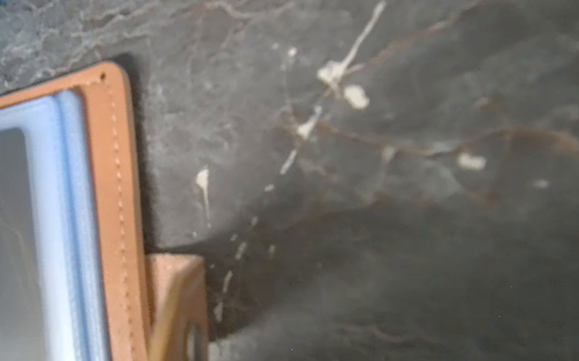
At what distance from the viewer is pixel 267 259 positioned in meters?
0.086

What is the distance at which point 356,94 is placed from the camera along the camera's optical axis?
0.086m

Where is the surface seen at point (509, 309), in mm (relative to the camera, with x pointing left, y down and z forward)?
(-34, 21, 82)

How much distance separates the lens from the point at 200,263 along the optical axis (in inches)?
3.42

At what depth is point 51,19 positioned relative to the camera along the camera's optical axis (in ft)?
0.312

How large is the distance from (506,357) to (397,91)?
46 mm

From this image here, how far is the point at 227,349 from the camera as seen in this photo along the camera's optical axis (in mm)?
86

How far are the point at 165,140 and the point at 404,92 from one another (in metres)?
0.047

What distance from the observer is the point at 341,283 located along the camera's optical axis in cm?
8.5

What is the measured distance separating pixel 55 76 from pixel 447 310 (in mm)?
97

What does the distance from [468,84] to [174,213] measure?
0.057 m

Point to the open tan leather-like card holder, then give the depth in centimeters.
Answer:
(107, 198), 8.6 centimeters

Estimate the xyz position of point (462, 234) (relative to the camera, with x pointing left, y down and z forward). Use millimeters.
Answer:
(-28, 9, 83)

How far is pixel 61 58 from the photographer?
3.71 inches

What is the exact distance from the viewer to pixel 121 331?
0.273ft
